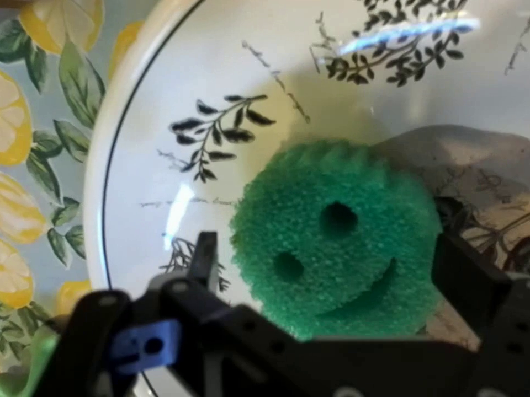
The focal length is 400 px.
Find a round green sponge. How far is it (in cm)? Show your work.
Location: (335, 222)
Endpoints: (232, 242), (436, 236)
Size in pixels = sqrt((436 - 232)**2 + (242 - 236)**2) = 204 px
Actual size ~ 8.8 cm
Distance from the camera = focal length * actual size / size in pixels = 400 * 8.8 / 204 = 17.3 cm
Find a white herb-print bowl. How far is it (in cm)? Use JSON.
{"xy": [455, 81], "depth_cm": 16.8}
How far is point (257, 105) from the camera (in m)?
0.20
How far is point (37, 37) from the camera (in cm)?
27.2
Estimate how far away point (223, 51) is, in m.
0.17
